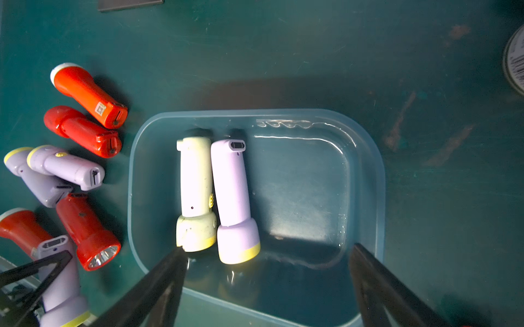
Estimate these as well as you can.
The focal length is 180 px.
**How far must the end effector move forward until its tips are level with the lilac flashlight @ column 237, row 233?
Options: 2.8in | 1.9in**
2.8in

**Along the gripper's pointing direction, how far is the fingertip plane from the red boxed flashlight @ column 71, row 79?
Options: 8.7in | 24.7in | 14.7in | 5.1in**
8.7in

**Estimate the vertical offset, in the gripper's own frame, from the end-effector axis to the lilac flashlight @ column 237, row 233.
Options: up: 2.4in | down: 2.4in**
down: 2.4in

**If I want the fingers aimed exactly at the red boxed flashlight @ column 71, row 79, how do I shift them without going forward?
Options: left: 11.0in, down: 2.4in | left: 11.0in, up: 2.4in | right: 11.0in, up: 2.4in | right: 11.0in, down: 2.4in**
left: 11.0in, up: 2.4in

